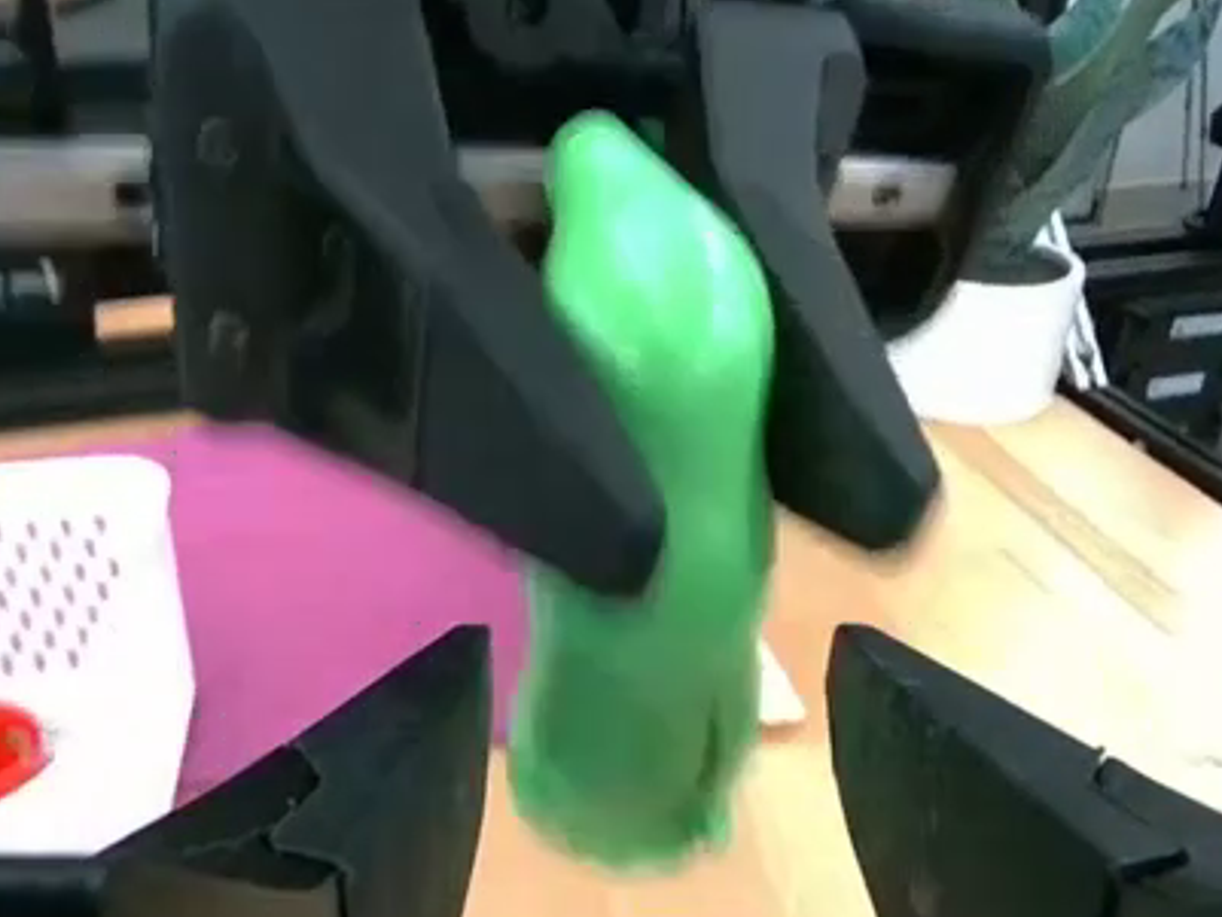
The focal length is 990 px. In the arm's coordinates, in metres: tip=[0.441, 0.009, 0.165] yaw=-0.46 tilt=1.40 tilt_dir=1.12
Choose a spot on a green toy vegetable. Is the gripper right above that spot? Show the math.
Green toy vegetable: pixel (638, 686)
Going straight down, the gripper lands at: (667, 669)
Gap right in the picture: about -0.003 m
Gap up in the picture: about -0.007 m
Picture right, in the arm's axes = (cos(yaw), sin(yaw)) = (cos(-0.46), sin(-0.46)) = (0.896, -0.444)
Picture up, in the arm's axes = (-sin(yaw), cos(yaw)) = (0.444, 0.896)
Move = gap right * picture right + gap up * picture up = -0.003 * (0.896, -0.444) + (-0.007) * (0.444, 0.896) = (-0.006, -0.005) m
New position = tip + move = (0.441, 0.009) + (-0.006, -0.005) = (0.435, 0.004) m
Distance to move = sqrt((-0.006)^2 + (-0.005)^2) = 0.008 m
Lined up (within 0.02 m)? 0.008 < 0.02, so yes
